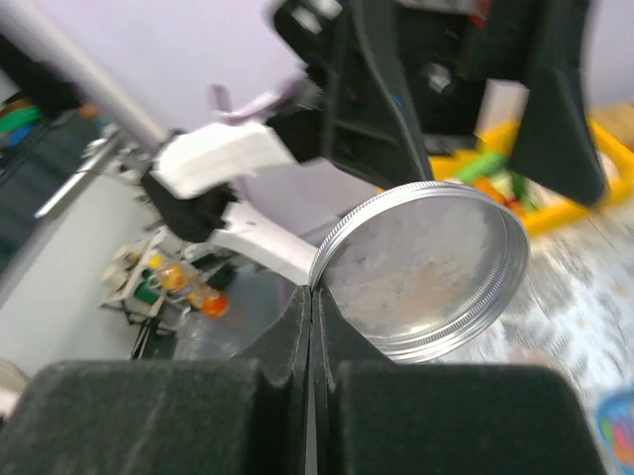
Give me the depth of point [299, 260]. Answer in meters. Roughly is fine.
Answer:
0.57 meters
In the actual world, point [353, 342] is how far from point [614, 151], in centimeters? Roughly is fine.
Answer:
67 centimeters
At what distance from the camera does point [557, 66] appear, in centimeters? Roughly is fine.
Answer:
21 centimeters
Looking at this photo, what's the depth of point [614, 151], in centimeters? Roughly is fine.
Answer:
58 centimeters
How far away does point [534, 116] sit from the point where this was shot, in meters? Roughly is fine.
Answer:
0.23 meters
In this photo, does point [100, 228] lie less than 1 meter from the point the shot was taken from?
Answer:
no
